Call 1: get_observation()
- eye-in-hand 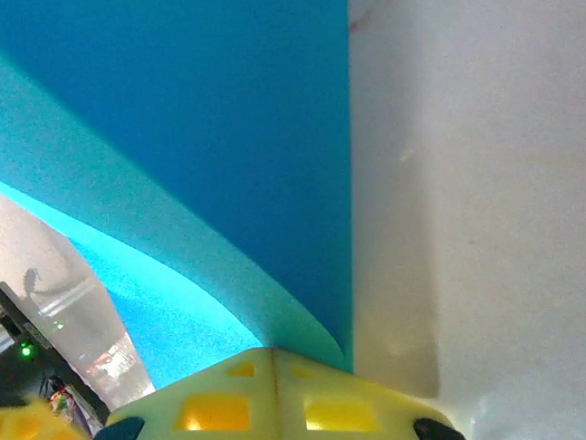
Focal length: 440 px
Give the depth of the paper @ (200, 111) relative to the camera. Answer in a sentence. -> The z-distance from the camera to the paper @ (200, 111) is 7.4 cm.
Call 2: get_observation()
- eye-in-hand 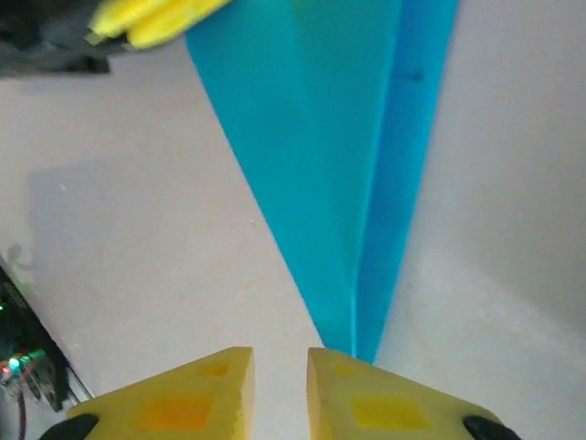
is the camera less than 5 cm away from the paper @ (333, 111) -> No
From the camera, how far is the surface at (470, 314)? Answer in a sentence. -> The surface at (470, 314) lies at roughly 11.3 cm from the camera.
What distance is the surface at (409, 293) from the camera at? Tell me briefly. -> The depth of the surface at (409, 293) is 12.4 cm.
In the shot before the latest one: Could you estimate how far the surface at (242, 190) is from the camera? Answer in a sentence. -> The camera sees the surface at (242, 190) at a depth of 7.8 cm.
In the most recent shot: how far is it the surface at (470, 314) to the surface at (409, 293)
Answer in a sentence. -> Going straight from the surface at (470, 314) to the surface at (409, 293) covers 1.7 cm.
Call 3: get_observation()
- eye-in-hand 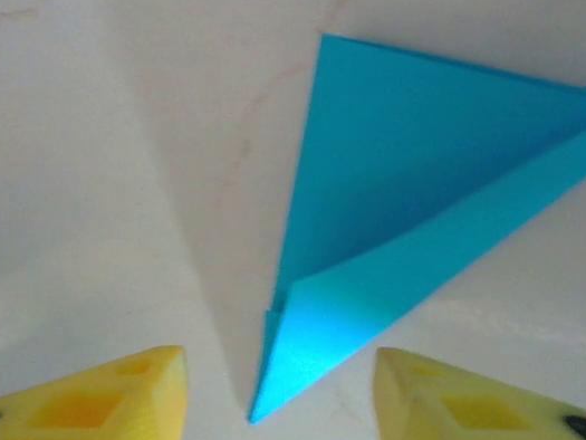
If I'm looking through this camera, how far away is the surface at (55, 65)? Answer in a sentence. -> Along the camera's viewing axis, the surface at (55, 65) is 20.3 cm out.
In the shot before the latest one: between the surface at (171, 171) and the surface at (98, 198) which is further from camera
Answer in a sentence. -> Measured from the camera, the farther of the surface at (171, 171) and the surface at (98, 198) is the surface at (98, 198).
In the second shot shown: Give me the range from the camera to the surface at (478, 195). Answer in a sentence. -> The range from the camera to the surface at (478, 195) is 10.4 cm.
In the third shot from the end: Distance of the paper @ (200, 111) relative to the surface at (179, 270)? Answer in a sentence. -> A straight line from the surface at (179, 270) to the paper @ (200, 111) would be 3.8 cm long.
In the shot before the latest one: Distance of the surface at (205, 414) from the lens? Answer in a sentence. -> Seen from the camera, the surface at (205, 414) lies at a depth of 6.9 cm.
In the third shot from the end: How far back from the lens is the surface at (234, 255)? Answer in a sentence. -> The distance from the camera to the surface at (234, 255) is 8.2 cm.
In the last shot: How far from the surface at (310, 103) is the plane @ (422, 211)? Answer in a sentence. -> The estimated distance from the surface at (310, 103) to the plane @ (422, 211) is 5.3 cm.
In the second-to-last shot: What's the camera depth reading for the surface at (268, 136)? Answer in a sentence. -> The z-distance from the camera to the surface at (268, 136) is 14.3 cm.
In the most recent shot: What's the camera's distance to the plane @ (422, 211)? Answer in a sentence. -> The z-distance from the camera to the plane @ (422, 211) is 14.7 cm.
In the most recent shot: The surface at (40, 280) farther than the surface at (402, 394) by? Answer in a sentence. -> Measured from the camera, the surface at (40, 280) sits behind the surface at (402, 394) by 20.4 cm.
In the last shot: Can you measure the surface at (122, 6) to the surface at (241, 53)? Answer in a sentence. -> Measured in 3D, the distance from the surface at (122, 6) to the surface at (241, 53) is 6.0 cm.
